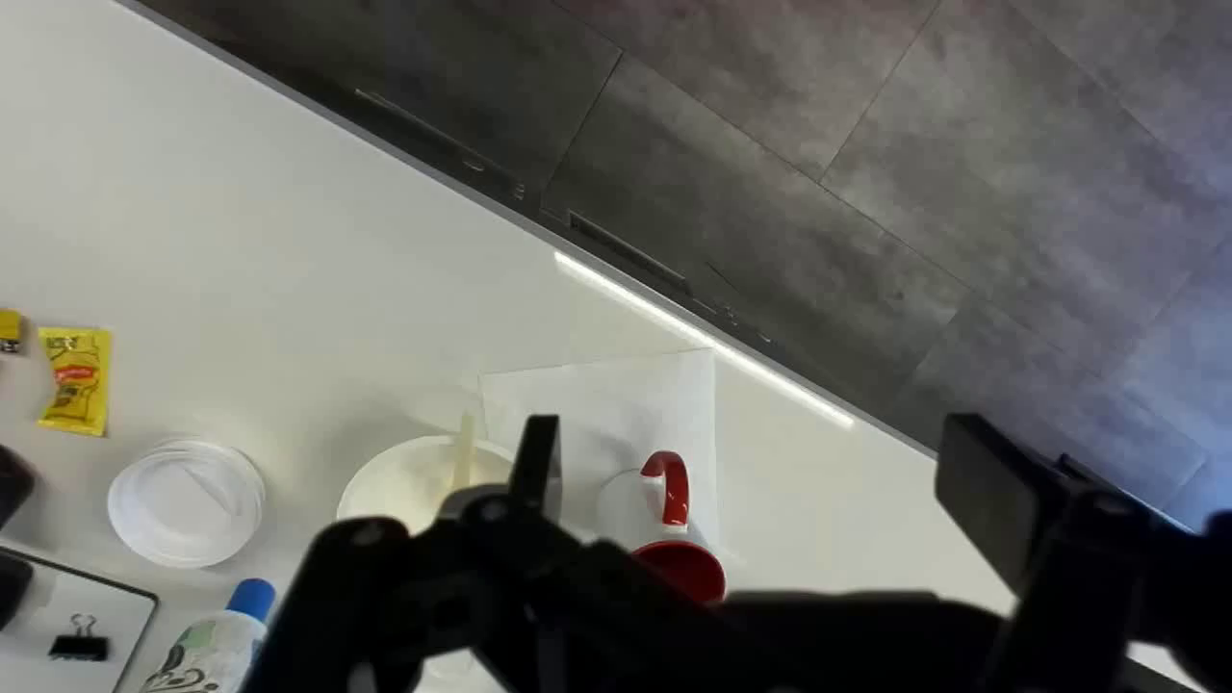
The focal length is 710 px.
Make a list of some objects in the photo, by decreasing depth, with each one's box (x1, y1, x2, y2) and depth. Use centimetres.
1. white paper napkin: [480, 349, 719, 545], 55.2 cm
2. black binder clip: [48, 613, 109, 661], 54.5 cm
3. white plastic lid: [108, 439, 264, 568], 50.9 cm
4. white bowl: [337, 435, 512, 534], 50.9 cm
5. white and red mug: [597, 450, 726, 603], 49.4 cm
6. yellow condiment packet: [38, 328, 111, 436], 47.0 cm
7. white bottle: [141, 578, 275, 693], 46.2 cm
8. small yellow box: [0, 310, 22, 353], 45.1 cm

